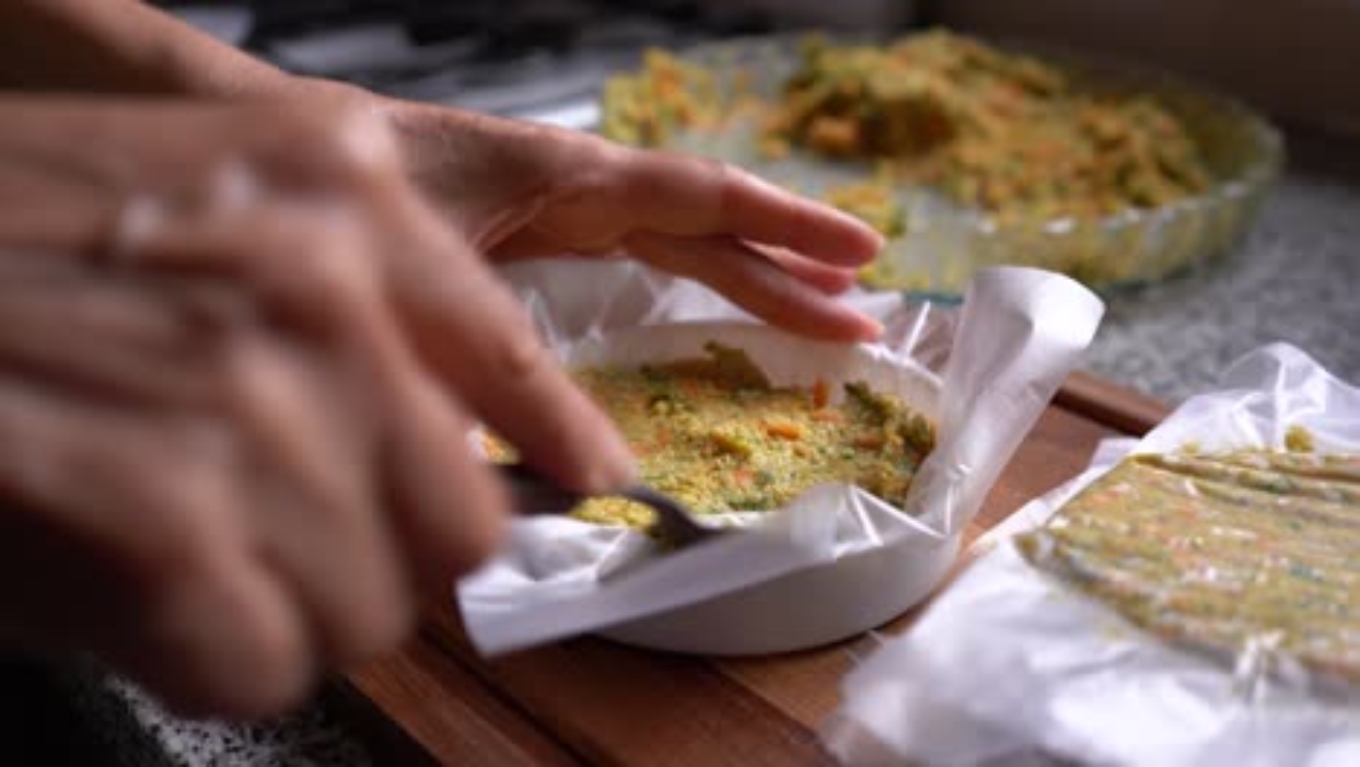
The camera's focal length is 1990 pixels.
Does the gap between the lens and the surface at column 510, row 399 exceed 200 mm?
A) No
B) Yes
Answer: B
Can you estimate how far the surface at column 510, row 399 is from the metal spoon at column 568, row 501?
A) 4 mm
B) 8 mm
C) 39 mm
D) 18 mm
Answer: C
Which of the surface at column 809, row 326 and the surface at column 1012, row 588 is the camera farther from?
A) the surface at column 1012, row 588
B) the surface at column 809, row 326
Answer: B
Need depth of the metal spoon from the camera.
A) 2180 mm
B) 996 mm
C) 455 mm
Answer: C
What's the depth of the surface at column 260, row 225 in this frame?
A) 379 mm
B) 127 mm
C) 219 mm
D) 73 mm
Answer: A
